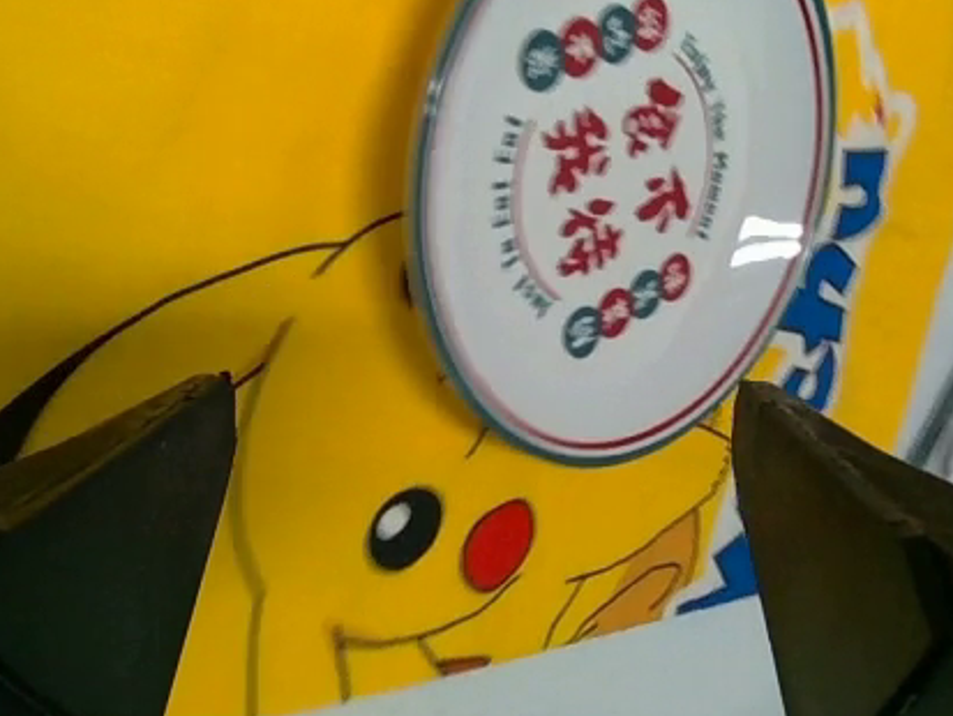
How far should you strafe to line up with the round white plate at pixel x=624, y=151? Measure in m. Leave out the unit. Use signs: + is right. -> 0.043
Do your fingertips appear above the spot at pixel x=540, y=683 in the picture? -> yes
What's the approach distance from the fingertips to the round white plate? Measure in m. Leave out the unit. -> 0.154
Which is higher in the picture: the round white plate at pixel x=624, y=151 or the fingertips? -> the round white plate at pixel x=624, y=151
